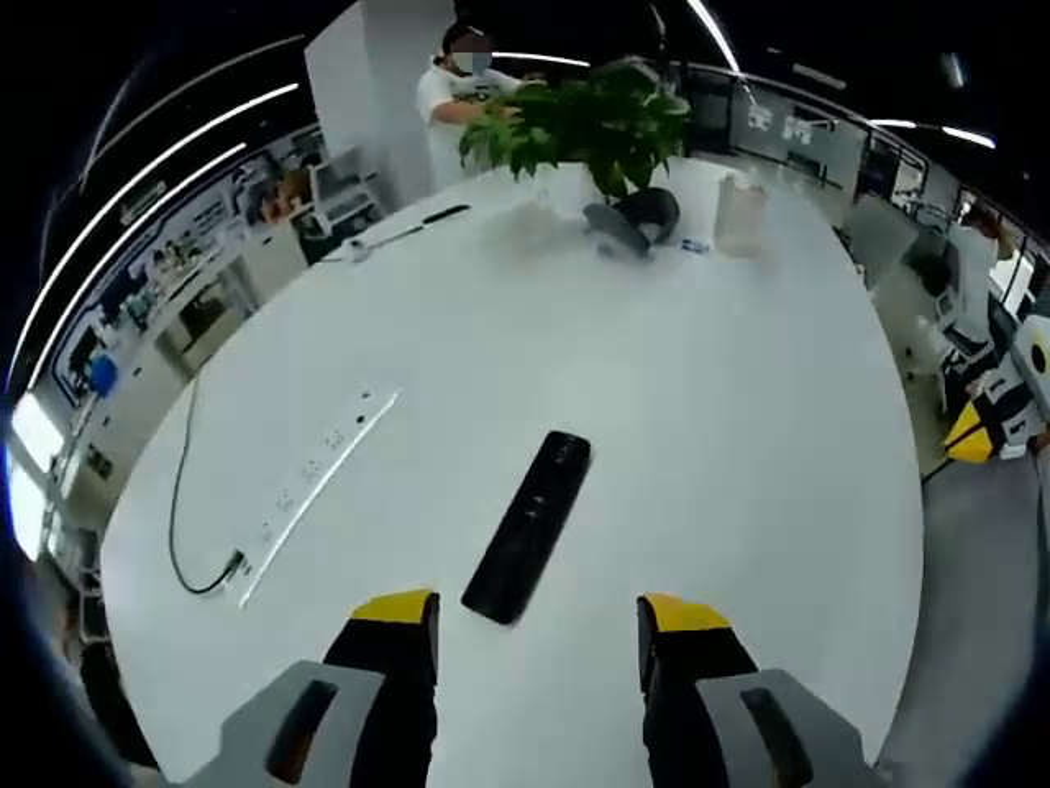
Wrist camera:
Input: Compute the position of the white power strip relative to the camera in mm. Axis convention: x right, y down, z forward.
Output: (-216, 56, 285)
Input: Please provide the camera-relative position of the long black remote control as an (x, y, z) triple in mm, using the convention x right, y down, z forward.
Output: (-10, 71, 232)
